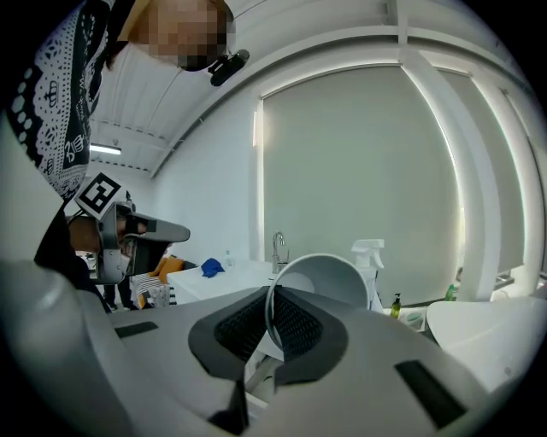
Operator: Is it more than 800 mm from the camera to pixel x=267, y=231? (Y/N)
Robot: Y
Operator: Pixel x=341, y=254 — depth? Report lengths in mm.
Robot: 798 mm
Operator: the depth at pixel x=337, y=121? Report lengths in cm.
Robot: 81.3 cm
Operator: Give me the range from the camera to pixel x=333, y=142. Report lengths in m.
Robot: 0.834 m
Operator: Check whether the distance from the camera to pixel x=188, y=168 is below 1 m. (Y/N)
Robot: N
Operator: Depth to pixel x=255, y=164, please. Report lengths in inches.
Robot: 42.2 in
